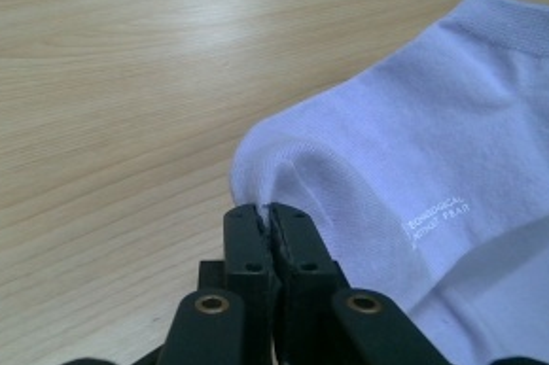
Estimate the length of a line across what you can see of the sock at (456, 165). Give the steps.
True size: about 8.3 cm
Opposite edges: (390, 57), (498, 234)
Size in pixels = sqrt((498 - 390)^2 + (234 - 57)^2) = 207 px
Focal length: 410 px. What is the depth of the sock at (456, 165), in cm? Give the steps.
Depth = focal length * true size / size in pixels = 410 * 8.3 / 207 = 16.4 cm
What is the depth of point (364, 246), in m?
0.121
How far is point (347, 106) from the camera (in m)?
0.152
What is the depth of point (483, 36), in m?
0.155
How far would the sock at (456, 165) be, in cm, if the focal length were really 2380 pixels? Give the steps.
Depth = focal length * true size / size in pixels = 2380 * 8.3 / 207 = 95.4 cm
